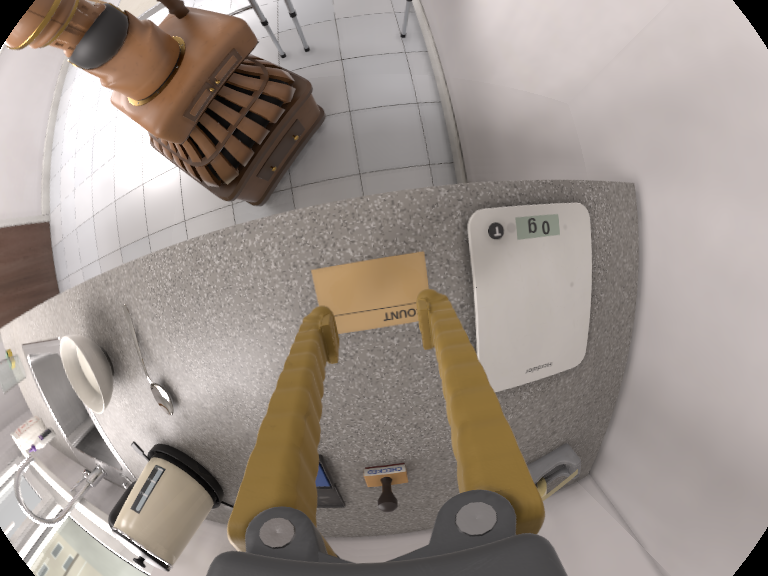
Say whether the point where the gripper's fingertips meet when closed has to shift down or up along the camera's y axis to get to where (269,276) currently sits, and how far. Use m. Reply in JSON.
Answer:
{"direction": "up", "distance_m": 0.042}

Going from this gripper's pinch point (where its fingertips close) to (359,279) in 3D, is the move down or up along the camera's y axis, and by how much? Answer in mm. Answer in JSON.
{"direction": "up", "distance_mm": 38}

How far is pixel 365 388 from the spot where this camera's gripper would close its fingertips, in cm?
12.6

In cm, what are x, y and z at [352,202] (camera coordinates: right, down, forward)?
(-3.2, -8.7, 26.8)

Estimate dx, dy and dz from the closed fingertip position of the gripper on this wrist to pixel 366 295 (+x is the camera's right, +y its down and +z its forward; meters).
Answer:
(-0.013, -0.021, 0.056)

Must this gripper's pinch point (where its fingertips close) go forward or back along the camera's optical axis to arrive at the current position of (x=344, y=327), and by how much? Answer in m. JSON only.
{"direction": "forward", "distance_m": 0.063}

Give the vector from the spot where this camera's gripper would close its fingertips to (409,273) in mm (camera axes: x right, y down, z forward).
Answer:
(33, -44, 53)

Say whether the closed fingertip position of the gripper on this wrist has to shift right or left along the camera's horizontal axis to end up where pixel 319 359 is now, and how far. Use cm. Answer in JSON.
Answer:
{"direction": "left", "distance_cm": 3.5}

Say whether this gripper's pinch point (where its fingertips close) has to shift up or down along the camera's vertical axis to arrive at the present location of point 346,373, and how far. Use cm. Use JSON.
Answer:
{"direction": "down", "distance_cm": 7.2}

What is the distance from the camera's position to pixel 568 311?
0.28m

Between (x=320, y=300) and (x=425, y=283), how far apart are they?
11.4cm

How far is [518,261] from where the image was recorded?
269 mm

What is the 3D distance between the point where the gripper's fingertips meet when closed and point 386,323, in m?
0.07

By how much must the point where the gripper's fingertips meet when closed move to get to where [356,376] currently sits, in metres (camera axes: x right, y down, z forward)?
(-0.027, 0.076, 0.079)

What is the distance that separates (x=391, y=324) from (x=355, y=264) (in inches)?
3.00

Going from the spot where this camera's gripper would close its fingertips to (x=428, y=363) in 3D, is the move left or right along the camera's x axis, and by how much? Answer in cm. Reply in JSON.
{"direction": "right", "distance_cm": 5.8}

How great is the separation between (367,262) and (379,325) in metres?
0.07

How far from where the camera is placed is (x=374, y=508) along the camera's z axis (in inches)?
14.81

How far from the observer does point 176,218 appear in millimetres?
1106

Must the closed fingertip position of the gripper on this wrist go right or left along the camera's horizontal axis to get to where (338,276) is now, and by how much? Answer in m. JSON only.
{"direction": "left", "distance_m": 0.042}
